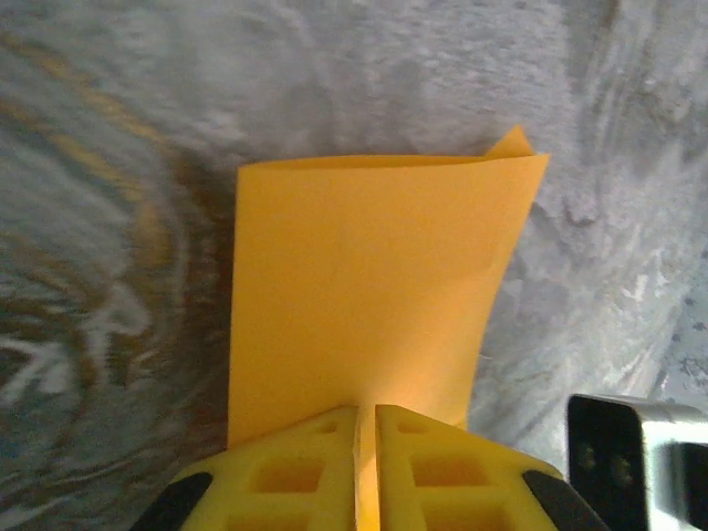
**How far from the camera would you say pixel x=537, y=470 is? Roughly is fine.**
Roughly 6 centimetres.

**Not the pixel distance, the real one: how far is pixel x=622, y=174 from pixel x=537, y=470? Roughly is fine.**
Roughly 18 centimetres.

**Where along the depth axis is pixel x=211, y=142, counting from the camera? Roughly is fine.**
Roughly 6 centimetres.

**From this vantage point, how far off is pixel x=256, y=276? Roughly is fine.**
Roughly 7 centimetres.

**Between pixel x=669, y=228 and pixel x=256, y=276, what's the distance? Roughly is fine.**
Roughly 34 centimetres.

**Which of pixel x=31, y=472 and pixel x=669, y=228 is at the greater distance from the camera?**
Pixel x=669, y=228.

